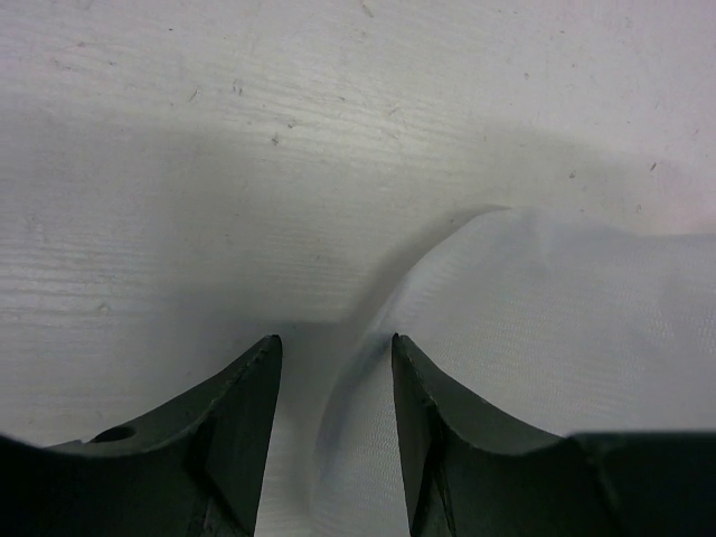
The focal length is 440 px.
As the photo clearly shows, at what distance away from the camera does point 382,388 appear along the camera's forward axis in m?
0.173

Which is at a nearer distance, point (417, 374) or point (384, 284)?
point (417, 374)

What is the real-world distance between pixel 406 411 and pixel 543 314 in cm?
10.7

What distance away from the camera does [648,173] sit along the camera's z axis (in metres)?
0.186

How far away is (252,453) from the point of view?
10.8 cm

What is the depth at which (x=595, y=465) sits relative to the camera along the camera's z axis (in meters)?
0.034

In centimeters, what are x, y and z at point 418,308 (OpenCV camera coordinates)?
(2.1, 1.4, 17.1)

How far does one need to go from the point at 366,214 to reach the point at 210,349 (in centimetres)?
6.9

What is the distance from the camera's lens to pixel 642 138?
0.592 ft

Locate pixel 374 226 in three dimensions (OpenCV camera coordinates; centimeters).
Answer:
(0.3, -1.6, 15.2)

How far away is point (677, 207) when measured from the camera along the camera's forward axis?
0.644ft

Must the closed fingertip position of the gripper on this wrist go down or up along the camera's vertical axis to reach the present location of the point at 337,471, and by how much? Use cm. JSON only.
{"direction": "down", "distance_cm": 5.7}

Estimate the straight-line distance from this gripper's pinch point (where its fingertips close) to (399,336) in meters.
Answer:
0.021

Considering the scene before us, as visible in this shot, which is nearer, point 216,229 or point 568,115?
point 216,229

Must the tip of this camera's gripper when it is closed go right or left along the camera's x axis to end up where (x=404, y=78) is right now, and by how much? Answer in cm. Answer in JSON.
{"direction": "right", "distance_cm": 2.1}

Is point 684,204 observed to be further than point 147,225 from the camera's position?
Yes

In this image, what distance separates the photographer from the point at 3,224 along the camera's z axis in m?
0.117

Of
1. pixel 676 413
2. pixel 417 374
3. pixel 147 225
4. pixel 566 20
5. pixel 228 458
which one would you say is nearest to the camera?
pixel 228 458

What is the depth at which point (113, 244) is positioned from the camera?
0.127m

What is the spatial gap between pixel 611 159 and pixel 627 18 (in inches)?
2.05

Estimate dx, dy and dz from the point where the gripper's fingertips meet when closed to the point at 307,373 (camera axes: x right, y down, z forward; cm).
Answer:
(-1.3, 1.2, 0.8)

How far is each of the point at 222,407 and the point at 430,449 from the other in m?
0.042

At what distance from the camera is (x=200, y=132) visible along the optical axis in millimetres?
127

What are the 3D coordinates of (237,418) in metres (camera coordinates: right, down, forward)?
(-0.028, 0.032, 0.094)

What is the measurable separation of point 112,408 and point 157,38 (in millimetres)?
112

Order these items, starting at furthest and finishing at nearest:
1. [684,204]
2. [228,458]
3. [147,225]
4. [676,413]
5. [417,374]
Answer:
[676,413] > [684,204] > [147,225] > [417,374] > [228,458]

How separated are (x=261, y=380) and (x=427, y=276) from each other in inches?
2.96
